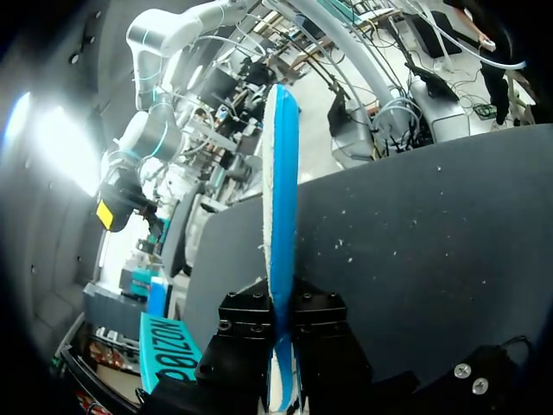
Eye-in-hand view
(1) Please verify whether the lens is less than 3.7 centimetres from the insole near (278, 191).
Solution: No
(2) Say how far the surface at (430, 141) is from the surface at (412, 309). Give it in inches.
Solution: It comes to 37.1 inches.
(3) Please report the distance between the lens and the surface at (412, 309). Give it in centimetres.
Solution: Looks like 10.9 centimetres.
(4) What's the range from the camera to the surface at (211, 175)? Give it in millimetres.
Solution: 3002 millimetres, roughly.
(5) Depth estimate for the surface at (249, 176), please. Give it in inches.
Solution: Around 86.2 inches.
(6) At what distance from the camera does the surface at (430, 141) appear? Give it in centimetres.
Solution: Around 64.0 centimetres.
